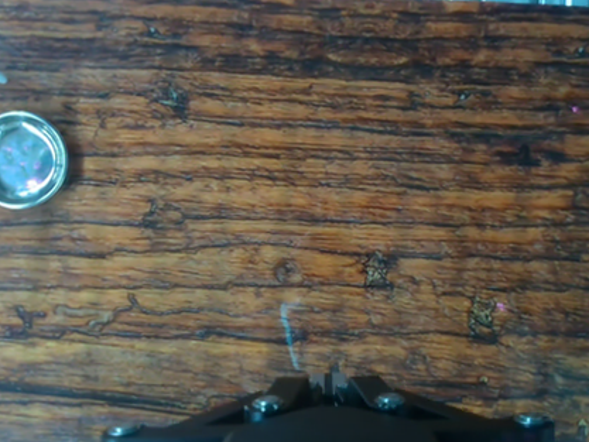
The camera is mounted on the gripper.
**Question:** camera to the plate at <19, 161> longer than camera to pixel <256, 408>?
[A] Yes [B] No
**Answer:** [A]

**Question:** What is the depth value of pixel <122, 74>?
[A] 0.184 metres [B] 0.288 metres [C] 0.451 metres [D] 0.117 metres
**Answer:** [C]

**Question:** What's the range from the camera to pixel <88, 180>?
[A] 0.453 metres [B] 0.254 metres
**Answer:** [A]

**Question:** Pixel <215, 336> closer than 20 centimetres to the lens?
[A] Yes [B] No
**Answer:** [B]

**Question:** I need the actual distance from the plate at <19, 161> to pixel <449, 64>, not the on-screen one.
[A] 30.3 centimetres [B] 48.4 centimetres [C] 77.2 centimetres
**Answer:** [A]

